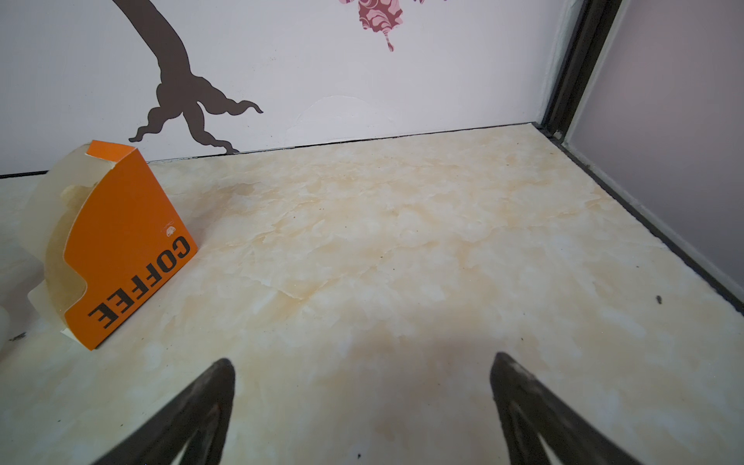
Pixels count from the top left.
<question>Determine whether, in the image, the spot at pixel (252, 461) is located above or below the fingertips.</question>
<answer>below</answer>
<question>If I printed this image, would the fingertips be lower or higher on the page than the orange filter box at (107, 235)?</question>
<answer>lower</answer>
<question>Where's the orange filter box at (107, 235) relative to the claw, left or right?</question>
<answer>left</answer>
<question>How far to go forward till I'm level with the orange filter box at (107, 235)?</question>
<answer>around 11.3 centimetres</answer>
